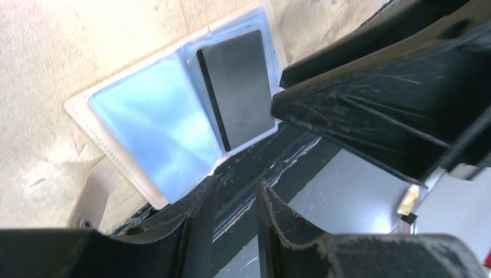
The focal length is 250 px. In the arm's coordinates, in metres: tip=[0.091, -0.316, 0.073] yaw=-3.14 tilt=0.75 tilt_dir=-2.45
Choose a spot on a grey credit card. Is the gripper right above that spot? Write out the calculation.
Grey credit card: pixel (232, 60)
Going straight down, the gripper lands at: (194, 148)
Error right in the picture ≈ 0.034 m
Error up in the picture ≈ 0.064 m
Picture right, in the arm's axes = (cos(yaw), sin(yaw)) = (cos(-3.14), sin(-3.14)) = (-1.000, -0.002)
Picture up, in the arm's axes = (-sin(yaw), cos(yaw)) = (0.002, -1.000)
Move = error right · picture right + error up · picture up = 0.034 · (-1.000, -0.002) + 0.064 · (0.002, -1.000) = (-0.034, -0.064) m
Target = tip + move = (0.091, -0.316) + (-0.034, -0.064) = (0.057, -0.380) m
Distance to move = √((-0.034)² + (-0.064)²) = 0.072 m
Lined up (within 0.02 m)? 0.072 ≥ 0.02, so no
